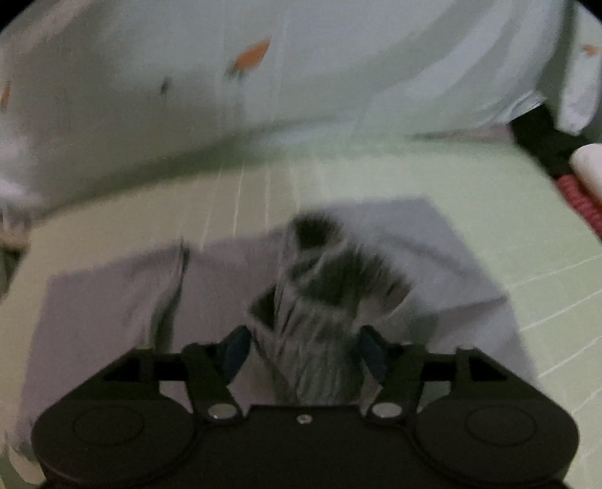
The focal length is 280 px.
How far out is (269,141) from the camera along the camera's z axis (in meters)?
0.43

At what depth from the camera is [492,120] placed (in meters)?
0.42

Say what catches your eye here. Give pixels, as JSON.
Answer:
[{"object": "grey garment", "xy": [320, 301]}]

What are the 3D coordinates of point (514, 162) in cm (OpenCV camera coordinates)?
(38.9, -18.2, 39.6)

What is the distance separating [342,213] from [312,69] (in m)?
0.21

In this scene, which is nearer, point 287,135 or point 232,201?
point 232,201

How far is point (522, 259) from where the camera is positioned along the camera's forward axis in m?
0.24

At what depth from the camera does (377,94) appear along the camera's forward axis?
0.37 meters

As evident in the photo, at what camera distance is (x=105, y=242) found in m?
0.38

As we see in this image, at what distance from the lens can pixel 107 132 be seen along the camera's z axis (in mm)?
322

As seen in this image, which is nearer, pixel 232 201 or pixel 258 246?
pixel 258 246

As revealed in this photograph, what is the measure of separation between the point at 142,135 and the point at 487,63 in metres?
0.57

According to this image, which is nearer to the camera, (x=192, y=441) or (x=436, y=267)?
(x=192, y=441)

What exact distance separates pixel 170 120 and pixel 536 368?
522 millimetres

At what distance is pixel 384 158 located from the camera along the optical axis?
403mm

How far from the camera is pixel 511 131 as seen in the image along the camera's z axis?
44.9 centimetres

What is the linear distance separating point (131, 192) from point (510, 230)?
60.2 centimetres

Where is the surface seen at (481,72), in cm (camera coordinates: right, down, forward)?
(29.2, -31.4, 32.3)
